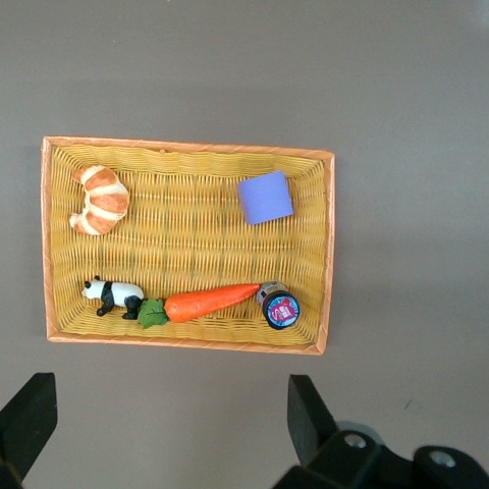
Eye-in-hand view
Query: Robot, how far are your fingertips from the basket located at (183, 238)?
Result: Around 17.4 inches to the basket located at (183, 238).
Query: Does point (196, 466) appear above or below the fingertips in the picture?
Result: In the picture, point (196, 466) is below the fingertips.
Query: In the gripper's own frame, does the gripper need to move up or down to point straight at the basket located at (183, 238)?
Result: Go up.
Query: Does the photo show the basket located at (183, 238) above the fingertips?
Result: Yes.
